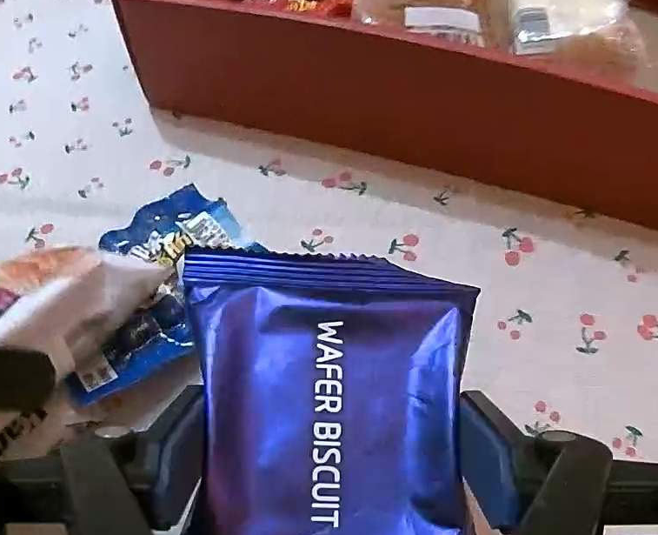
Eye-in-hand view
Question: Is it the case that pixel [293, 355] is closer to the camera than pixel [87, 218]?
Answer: Yep

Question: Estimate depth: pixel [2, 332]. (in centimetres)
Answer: 17.3

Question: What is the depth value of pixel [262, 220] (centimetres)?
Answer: 26.6

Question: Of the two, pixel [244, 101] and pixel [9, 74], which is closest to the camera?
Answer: pixel [244, 101]

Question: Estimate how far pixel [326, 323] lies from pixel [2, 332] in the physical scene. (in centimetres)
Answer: 9.9

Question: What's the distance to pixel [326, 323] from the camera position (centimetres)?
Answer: 14.6

